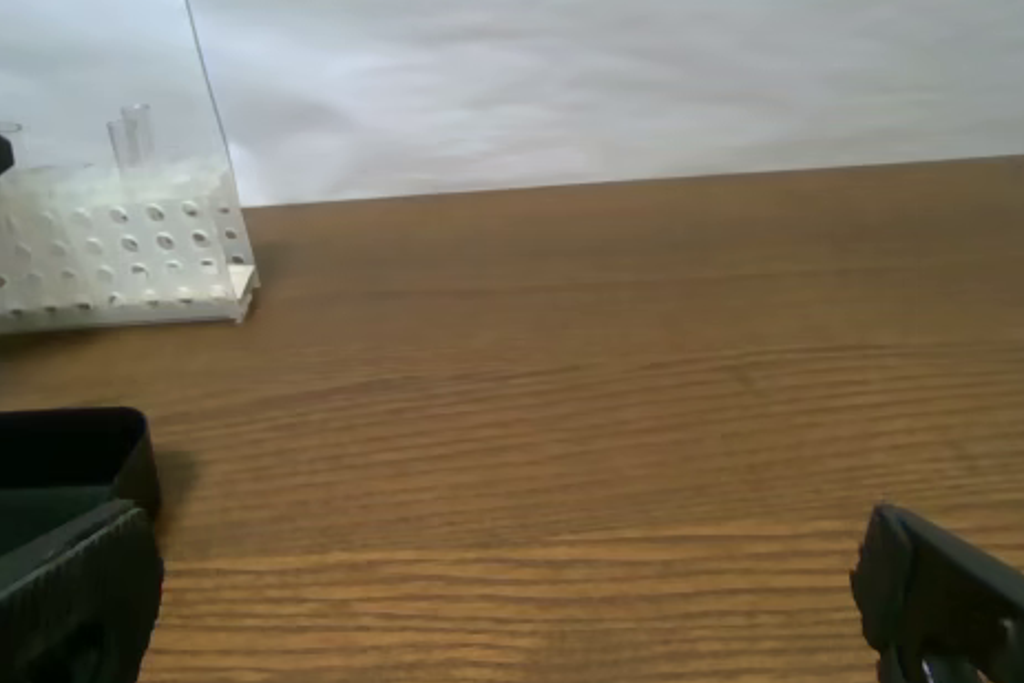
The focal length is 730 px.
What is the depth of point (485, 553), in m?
0.31
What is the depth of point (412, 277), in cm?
51.4
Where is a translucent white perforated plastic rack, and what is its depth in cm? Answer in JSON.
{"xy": [93, 244], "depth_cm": 44.4}
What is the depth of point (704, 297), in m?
0.47
